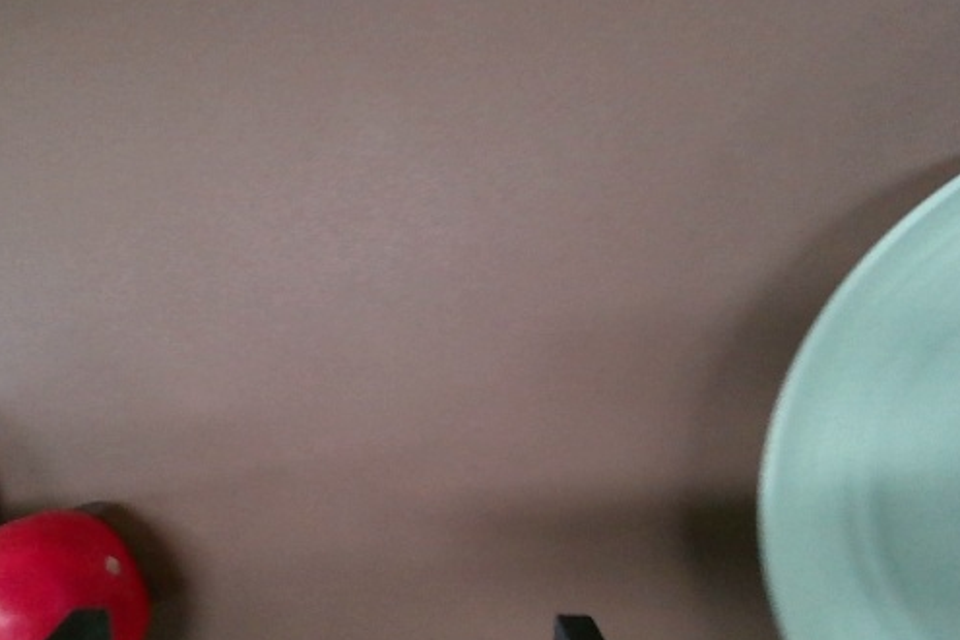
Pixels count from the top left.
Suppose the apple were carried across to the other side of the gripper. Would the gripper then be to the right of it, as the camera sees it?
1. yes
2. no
2. no
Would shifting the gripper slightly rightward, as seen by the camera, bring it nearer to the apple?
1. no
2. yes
1. no
